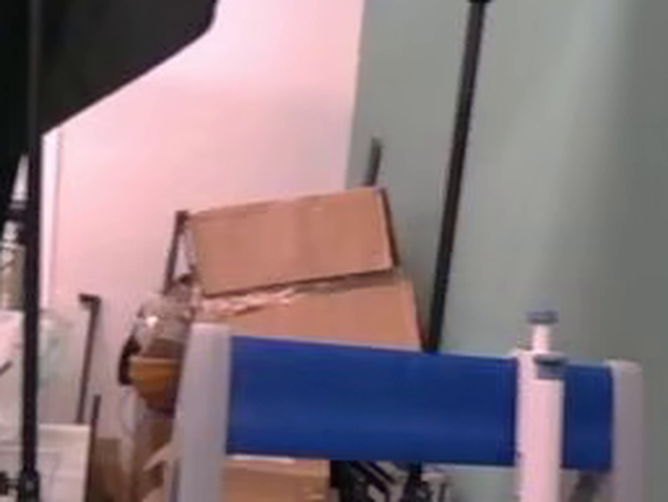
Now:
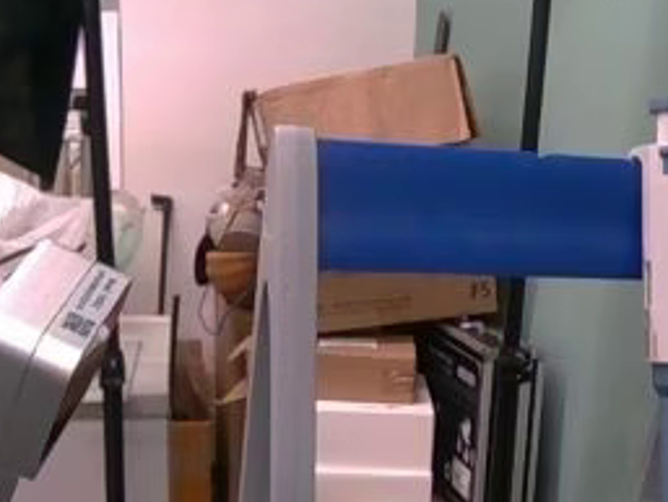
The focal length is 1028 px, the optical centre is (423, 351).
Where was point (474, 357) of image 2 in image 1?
[384, 479]
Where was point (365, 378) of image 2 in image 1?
[279, 492]
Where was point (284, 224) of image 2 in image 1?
[196, 414]
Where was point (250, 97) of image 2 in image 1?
[183, 217]
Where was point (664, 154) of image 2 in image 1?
[537, 361]
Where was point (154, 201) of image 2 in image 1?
[82, 302]
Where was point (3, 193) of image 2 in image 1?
out of view
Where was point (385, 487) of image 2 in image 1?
out of view
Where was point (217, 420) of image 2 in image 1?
out of view
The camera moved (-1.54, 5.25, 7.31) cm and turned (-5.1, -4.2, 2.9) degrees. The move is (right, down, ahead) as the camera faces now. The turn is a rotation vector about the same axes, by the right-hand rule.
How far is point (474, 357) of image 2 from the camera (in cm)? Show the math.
Same point in image 1: (384, 479)
Lens distortion: small
With the camera's turn undone = (384, 479) rotated by (5.1, 4.2, -2.9) degrees = (464, 387)
Disparity in y = 387 - 357 = 30 px
Pixels from centre = 387 - 351 = 36 px
Depth = (focal length * move down - pixels from centre * move ahead) / disparity = (1028 * 5.25 - 36 * 7.31) / 30 = (5397 - 263.16) / 30 = 5133.84 / 30 = 171.1 cm
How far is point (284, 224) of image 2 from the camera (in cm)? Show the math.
Same point in image 1: (196, 414)
Lens distortion: small
With the camera's turn undone = (196, 414) rotated by (5.1, 4.2, -2.9) degrees = (275, 332)
Disparity in y = 332 - 224 = 108 px
Pixels from centre = 332 - 351 = -19 px
Depth = (focal length * move down - pixels from centre * move ahead) / disparity = (1028 * 5.25 - (-19) * 7.31) / 108 = (5397 - (-138.89)) / 108 = 5535.89 / 108 = 51.3 cm
